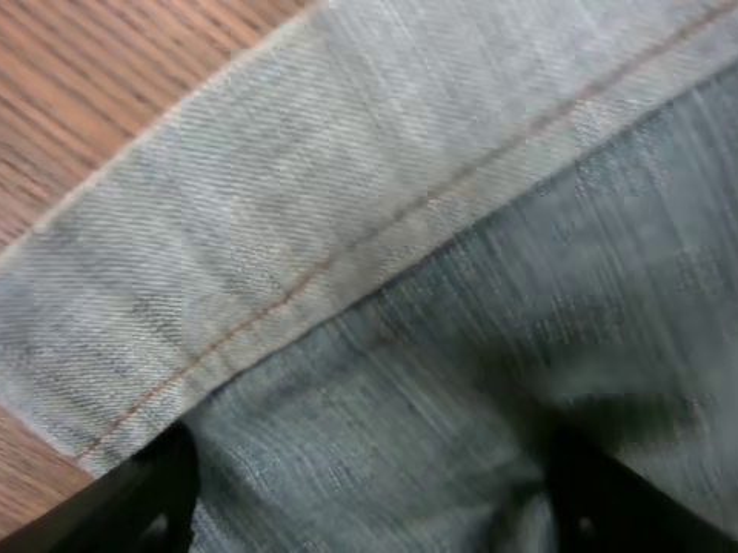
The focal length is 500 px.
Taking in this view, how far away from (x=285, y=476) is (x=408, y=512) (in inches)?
1.03

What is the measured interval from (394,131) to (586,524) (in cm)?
7.3

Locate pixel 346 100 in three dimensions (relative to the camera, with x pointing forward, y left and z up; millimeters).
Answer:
(83, 4, 29)

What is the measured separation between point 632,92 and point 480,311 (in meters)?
0.04

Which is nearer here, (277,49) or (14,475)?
(277,49)

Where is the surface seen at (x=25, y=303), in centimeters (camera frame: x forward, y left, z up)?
(9.3, 6.4, -0.5)

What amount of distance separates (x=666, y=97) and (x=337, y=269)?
0.06m

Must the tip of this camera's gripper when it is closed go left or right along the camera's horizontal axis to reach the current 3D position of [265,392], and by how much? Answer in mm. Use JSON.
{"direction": "left", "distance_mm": 21}

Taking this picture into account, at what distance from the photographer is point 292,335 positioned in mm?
93

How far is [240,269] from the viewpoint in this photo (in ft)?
0.30

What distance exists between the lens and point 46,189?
8.8 cm

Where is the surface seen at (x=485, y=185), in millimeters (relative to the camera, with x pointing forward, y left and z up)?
(86, -20, 16)

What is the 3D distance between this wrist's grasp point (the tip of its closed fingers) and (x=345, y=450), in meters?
0.007

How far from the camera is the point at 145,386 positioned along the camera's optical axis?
0.10 metres

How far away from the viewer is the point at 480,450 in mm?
98

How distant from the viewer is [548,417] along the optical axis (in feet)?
0.32

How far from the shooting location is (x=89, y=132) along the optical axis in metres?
0.09

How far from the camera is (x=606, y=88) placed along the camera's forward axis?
0.268 ft

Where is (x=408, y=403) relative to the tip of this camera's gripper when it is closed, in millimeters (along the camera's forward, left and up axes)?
(1, -6, 9)

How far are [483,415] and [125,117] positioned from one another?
0.276ft

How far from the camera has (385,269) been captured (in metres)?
0.09

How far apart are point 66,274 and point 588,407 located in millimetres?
101

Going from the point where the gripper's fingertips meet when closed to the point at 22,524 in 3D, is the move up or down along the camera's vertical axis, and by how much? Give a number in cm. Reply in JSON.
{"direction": "down", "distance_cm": 1.8}
